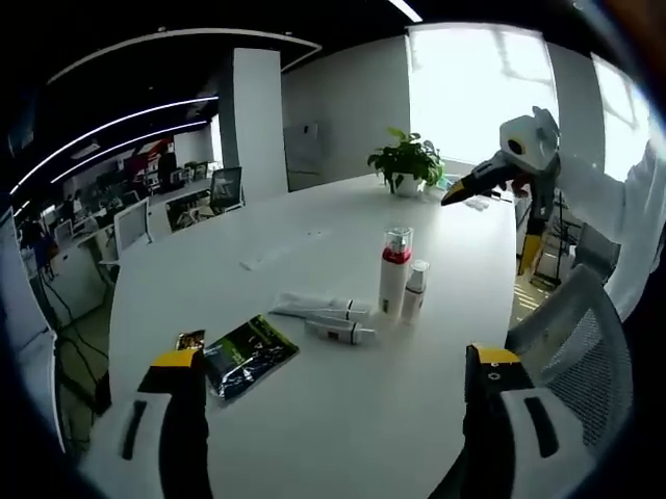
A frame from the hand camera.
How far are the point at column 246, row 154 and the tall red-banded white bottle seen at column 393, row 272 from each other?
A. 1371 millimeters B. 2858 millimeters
B
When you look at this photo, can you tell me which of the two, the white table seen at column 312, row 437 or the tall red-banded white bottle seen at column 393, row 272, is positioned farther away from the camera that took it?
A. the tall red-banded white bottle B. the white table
A
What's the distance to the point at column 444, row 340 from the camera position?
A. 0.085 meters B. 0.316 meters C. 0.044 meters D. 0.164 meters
B
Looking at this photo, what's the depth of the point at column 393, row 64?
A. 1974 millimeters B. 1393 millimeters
A
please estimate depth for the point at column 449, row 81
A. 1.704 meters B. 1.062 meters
A
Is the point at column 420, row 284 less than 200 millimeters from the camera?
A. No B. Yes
A
